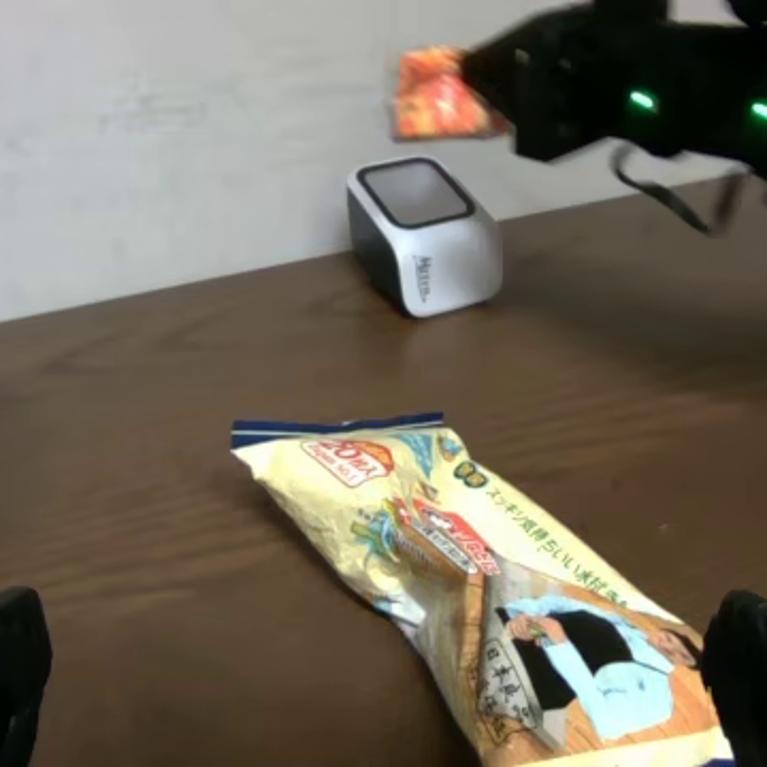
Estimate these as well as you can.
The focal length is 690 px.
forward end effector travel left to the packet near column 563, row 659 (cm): 7.6
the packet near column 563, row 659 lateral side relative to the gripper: right
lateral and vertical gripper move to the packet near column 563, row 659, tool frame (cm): right 5.7; down 9.0
